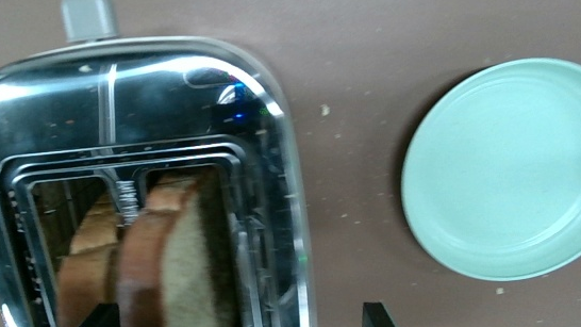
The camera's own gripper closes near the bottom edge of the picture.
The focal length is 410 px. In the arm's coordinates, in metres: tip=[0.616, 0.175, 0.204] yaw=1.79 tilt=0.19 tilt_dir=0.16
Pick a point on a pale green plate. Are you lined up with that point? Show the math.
Pale green plate: pixel (504, 172)
Where the gripper would land: (247, 270)
Error right in the picture ≈ 0.220 m
Error up in the picture ≈ -0.013 m (as if seen from straight overhead; perspective puts the point's pixel above the landing spot)
Picture right, in the arm's axes = (cos(yaw), sin(yaw)) = (cos(1.79), sin(1.79)) = (-0.217, 0.976)
Picture up, in the arm's axes = (-sin(yaw), cos(yaw)) = (-0.976, -0.217)
Move = error right × picture right + error up × picture up = 0.220 × (-0.217, 0.976) + (-0.013) × (-0.976, -0.217) = (-0.035, 0.218) m
New position = tip + move = (0.616, 0.175) + (-0.035, 0.218) = (0.581, 0.393) m
Distance to move = √((-0.035)² + 0.218²) = 0.221 m
Lined up (within 0.02 m)? 0.221 ≥ 0.02, so no
